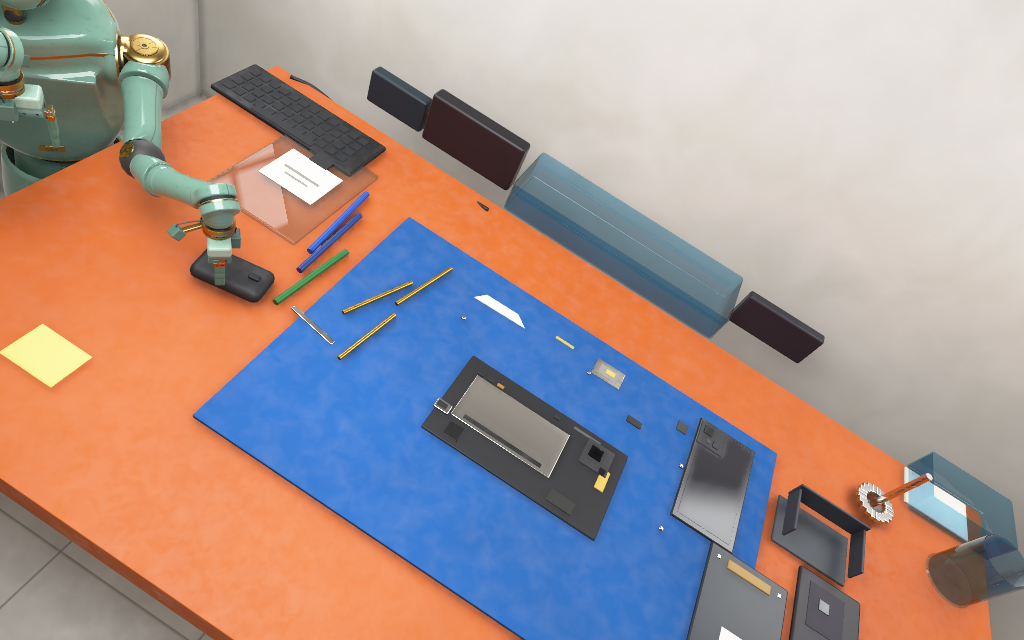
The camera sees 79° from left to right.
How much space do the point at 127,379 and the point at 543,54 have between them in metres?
1.590

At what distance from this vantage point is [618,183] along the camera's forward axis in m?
2.299

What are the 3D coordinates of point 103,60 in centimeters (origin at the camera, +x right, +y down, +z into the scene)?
(-96.8, -61.5, 148.7)

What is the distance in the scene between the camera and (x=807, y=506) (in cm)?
175.2

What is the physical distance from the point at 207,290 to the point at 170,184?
27.7cm

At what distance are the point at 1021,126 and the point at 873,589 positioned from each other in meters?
1.292

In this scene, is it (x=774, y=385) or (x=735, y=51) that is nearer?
(x=735, y=51)

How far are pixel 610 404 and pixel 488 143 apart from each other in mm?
927

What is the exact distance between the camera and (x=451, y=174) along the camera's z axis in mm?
2611

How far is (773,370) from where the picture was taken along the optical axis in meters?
2.511

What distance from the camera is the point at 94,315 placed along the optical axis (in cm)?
137.6

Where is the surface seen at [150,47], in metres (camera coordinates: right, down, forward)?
(-0.881, -0.664, 1.529)

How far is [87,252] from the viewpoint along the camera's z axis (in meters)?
1.460

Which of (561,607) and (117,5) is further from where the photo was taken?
(117,5)

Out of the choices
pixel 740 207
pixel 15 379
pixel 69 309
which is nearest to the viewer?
pixel 15 379

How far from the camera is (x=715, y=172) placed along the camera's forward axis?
2.114 metres

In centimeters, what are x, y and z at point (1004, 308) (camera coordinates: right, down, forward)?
(155.1, -3.6, 197.7)

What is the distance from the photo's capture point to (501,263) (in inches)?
75.14

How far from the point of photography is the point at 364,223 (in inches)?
71.38

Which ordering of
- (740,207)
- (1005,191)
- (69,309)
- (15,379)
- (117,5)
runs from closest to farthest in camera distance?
(15,379) < (69,309) < (1005,191) < (740,207) < (117,5)

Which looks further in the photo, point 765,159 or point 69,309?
point 765,159

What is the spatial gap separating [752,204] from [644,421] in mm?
907

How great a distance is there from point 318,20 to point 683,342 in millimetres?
1839
